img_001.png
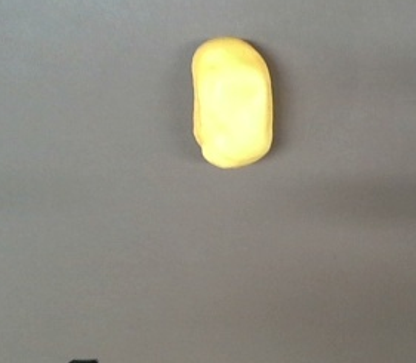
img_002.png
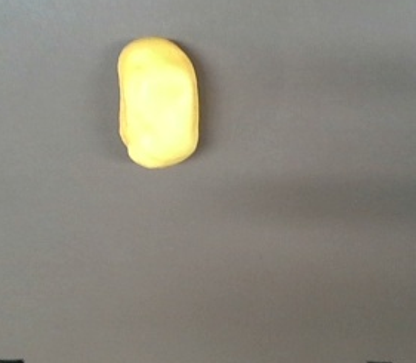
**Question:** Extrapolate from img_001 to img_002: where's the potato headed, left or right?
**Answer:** left

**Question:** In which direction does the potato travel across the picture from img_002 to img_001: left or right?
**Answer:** right

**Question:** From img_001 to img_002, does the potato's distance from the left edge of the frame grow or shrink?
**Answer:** shrink

